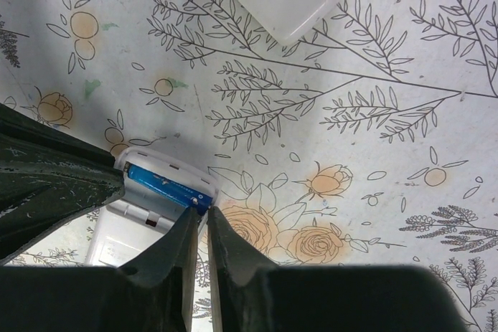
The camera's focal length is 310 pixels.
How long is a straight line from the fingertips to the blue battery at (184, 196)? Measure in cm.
1.2 cm.
